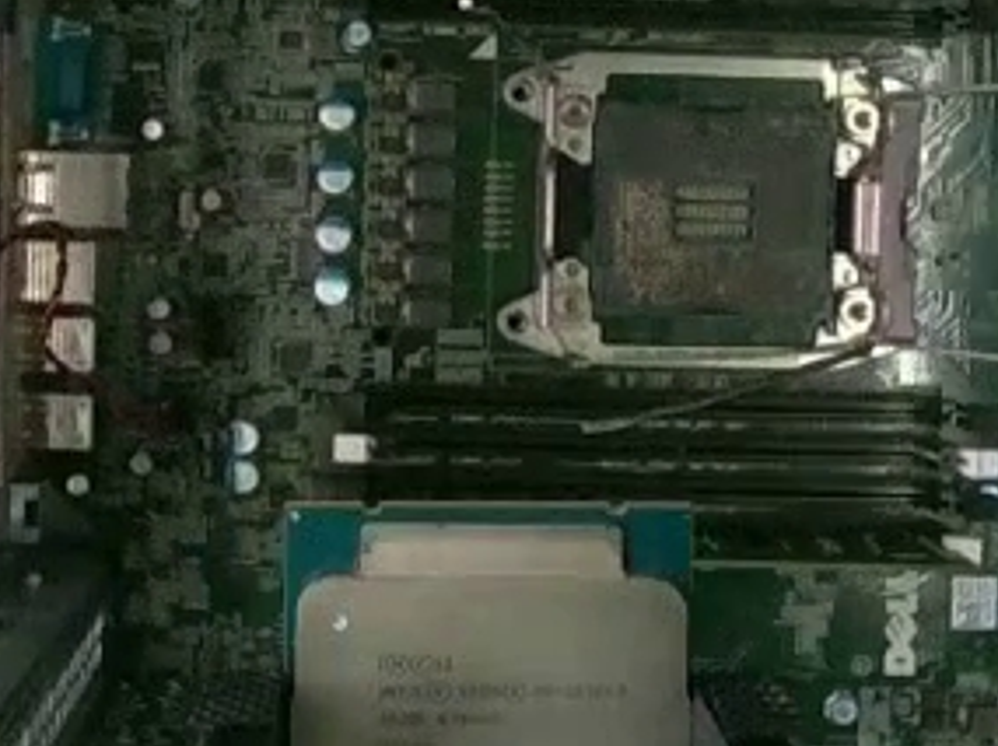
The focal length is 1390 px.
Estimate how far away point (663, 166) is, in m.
0.338
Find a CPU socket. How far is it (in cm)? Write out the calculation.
Position in the image: (716, 197)
Endpoints: (537, 206), (901, 217)
Apparent size = sqrt((901 - 537)^2 + (217 - 206)^2) = 364 px
Real size: about 8.7 cm
Depth = focal length * real size / apparent size = 1390 * 8.7 / 364 = 33.2 cm
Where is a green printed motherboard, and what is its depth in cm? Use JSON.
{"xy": [810, 197], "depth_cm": 33.8}
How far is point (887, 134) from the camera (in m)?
0.336
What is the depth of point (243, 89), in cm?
34.0
